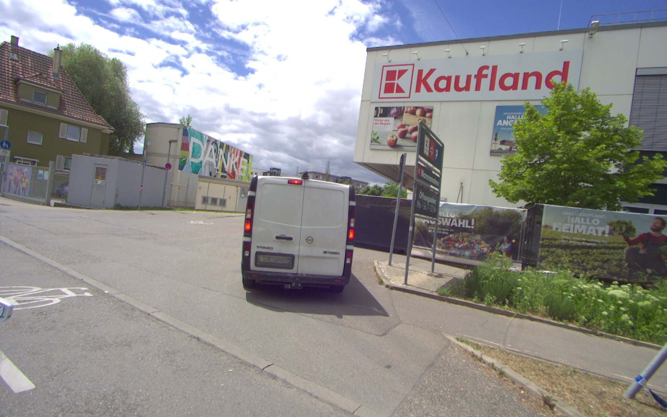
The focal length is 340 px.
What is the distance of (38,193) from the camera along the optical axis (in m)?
19.2

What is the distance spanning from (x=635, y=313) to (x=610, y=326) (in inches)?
30.7

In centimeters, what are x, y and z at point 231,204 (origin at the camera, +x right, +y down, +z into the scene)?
(-1210, -155, 4011)

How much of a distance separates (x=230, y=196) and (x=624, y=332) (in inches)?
1530

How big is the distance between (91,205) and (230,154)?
4070 cm

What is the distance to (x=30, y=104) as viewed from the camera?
93.2 feet

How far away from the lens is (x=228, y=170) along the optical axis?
190ft

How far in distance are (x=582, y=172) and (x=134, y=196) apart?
69.0 feet

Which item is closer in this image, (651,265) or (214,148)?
(651,265)

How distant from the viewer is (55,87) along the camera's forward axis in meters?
29.7

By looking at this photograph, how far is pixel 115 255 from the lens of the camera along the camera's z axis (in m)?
7.54

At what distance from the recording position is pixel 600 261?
9621 mm

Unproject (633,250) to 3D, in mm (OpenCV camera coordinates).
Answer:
(8074, 832, 9261)

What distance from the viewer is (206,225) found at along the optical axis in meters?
15.5

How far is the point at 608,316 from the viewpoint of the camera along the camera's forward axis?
5.38 metres

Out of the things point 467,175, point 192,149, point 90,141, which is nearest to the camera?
point 467,175

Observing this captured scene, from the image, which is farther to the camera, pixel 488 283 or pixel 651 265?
pixel 651 265

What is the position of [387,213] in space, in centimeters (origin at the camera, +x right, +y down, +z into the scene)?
(197, -17, 1287)

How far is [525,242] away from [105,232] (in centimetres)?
1308

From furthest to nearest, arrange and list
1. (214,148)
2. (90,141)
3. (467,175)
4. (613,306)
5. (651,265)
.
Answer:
(214,148), (90,141), (467,175), (651,265), (613,306)

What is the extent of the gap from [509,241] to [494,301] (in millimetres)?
5244

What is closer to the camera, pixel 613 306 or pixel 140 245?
pixel 613 306

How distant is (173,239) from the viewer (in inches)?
421
